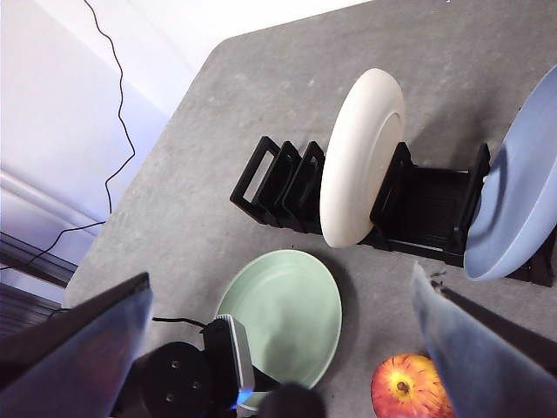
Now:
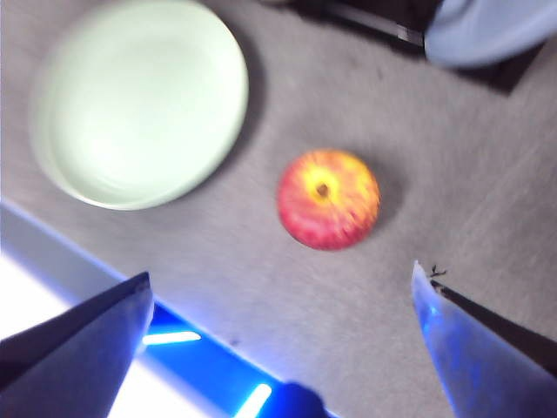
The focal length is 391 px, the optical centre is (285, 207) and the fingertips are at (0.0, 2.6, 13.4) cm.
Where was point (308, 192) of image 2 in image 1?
[391, 389]
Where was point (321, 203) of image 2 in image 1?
[401, 398]
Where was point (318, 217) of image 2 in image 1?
[400, 410]
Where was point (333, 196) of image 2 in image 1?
[410, 391]
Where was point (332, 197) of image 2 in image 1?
[409, 392]
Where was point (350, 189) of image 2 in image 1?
[421, 384]
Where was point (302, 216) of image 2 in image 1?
[389, 410]
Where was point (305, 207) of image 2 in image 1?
[390, 402]
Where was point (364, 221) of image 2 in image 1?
[439, 412]
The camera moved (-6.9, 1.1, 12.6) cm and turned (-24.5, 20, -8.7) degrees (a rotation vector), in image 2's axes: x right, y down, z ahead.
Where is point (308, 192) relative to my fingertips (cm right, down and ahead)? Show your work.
In image 1: (391, 389)
Lens distortion: small
Without the rotation = (391, 389) rotated by (24.5, -20, 8.7) degrees = (234, 210)
Parallax in x = 234 - 308 = -74 px
Pixels from centre = 234 - 285 = -51 px
Depth = (focal length * move right - pixels from centre * move ahead) / parallax = (391 * (-6.9) - (-51) * 12.6) / (-74) = (-2697.9 - (-642.6)) / (-74) = -2055.3 / (-74) = 27.8 cm
Right of the camera = (x - centre x) * depth / focal length = (308 - 285) * 27.8 / 391 = 1.6 cm
Down from the camera = (y - centre y) * depth / focal length = (192 - 207) * 27.8 / 391 = -1.1 cm
From the fingertips = (right, down, depth) - fingertips = (1.6, -1.1, 27.8) - (0.0, 2.6, 13.4) = (1.6, -3.7, 14.4) cm
Between the fingers? no
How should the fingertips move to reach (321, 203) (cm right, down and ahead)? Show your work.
In image 1: (401, 398)
Lens distortion: small
Without the rotation = (401, 398) rotated by (24.5, -20, 8.7) degrees = (241, 217)
Parallax in x = 241 - 321 = -80 px
Pixels from centre = 241 - 285 = -44 px
Depth = (focal length * move right - pixels from centre * move ahead) / parallax = (391 * (-6.9) - (-44) * 12.6) / (-80) = (-2697.9 - (-554.4)) / (-80) = -2143.5 / (-80) = 26.8 cm
Right of the camera = (x - centre x) * depth / focal length = (321 - 285) * 26.8 / 391 = 2.5 cm
Down from the camera = (y - centre y) * depth / focal length = (203 - 207) * 26.8 / 391 = -0.3 cm
From the fingertips = (right, down, depth) - fingertips = (2.5, -0.3, 26.8) - (0.0, 2.6, 13.4) = (2.5, -2.9, 13.4) cm
Between the fingers? no
